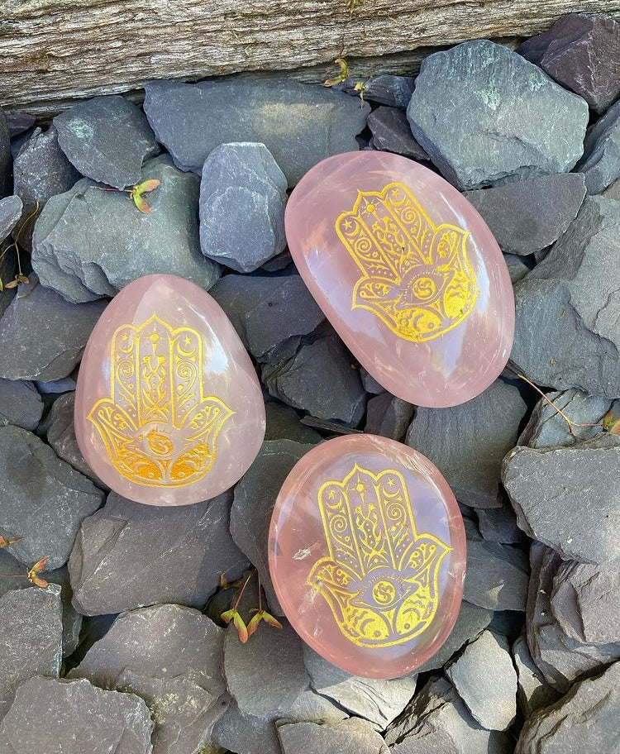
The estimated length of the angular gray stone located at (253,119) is 2.2 inches.
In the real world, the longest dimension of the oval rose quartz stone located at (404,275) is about 2.6 inches.
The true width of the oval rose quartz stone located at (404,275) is 1.7 inches.
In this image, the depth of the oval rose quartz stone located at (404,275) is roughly 9.8 inches.
